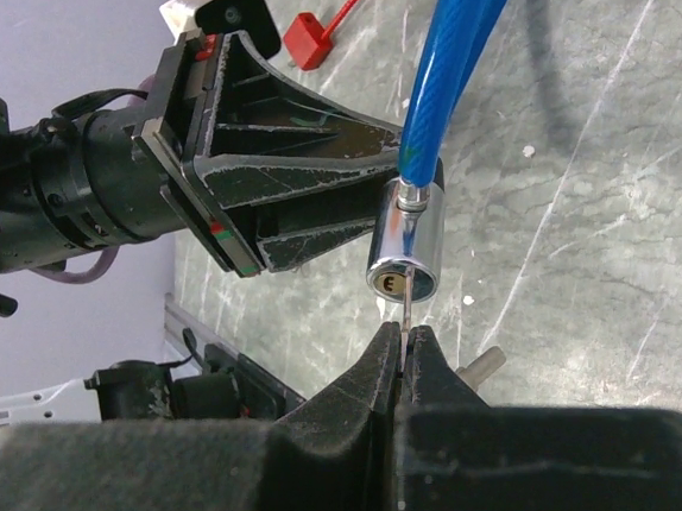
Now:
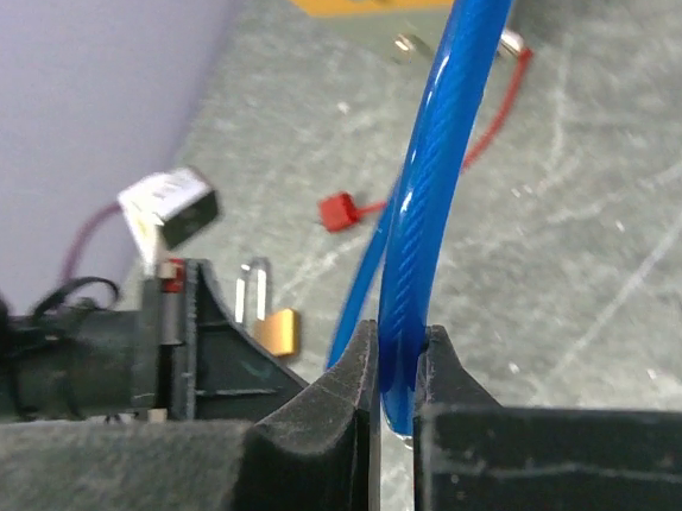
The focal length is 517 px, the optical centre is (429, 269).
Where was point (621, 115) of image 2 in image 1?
out of view
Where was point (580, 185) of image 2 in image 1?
out of view
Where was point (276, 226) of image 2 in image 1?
hidden
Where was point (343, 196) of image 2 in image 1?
[307, 18]
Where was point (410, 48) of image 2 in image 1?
out of view
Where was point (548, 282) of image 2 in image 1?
[552, 12]
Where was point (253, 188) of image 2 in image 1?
hidden
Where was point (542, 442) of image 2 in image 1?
on the gripper
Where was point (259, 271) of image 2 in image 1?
hidden
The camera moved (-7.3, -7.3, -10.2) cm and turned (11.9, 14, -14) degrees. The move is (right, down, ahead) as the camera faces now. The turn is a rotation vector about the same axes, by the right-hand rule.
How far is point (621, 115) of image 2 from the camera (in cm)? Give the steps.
Same point in image 1: out of view, so can't triangulate
Depth by eye ~ 40.3 cm
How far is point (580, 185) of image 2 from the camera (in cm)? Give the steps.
Same point in image 1: out of view, so can't triangulate
Depth by eye ~ 40.5 cm
